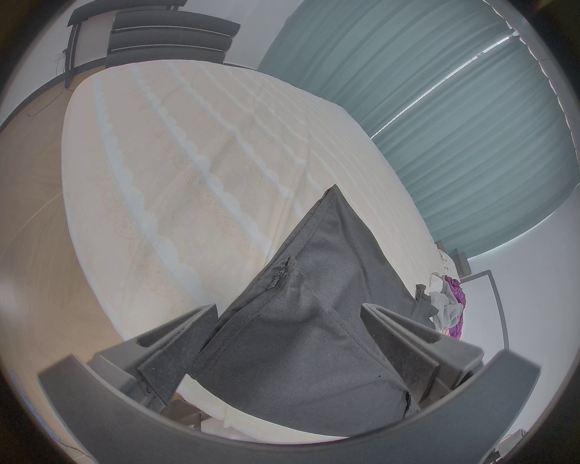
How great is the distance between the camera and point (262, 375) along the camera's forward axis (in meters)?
0.101

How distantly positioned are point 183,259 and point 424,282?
72.1 centimetres

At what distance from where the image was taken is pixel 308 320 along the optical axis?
144 mm

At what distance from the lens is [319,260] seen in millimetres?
189

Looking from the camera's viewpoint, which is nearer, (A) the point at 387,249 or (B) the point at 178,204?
(B) the point at 178,204

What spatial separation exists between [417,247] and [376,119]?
128.9 cm

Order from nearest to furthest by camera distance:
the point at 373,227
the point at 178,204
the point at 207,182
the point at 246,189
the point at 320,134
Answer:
the point at 178,204 < the point at 207,182 < the point at 246,189 < the point at 373,227 < the point at 320,134

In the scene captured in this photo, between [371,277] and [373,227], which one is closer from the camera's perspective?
[371,277]

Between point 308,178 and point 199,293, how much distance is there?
0.226m

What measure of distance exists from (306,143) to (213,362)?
14.34 inches

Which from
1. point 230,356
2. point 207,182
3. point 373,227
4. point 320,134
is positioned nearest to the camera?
point 230,356

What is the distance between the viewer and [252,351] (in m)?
0.106

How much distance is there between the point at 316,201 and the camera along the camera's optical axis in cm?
24.1

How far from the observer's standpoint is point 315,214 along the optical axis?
0.221 meters

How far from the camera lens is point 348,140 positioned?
522 millimetres

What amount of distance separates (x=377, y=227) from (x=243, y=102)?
0.404 meters

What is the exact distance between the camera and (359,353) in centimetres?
15.7

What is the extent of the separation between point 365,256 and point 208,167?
0.269 metres

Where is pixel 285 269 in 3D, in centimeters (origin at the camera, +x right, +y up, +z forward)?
(-0.4, -3.7, 15.6)

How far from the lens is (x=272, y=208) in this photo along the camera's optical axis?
0.184 m

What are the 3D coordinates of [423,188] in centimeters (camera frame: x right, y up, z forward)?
(127.0, 41.7, 117.4)

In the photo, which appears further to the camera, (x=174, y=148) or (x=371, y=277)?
(x=371, y=277)

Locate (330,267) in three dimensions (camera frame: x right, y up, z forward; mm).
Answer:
(53, -45, 194)
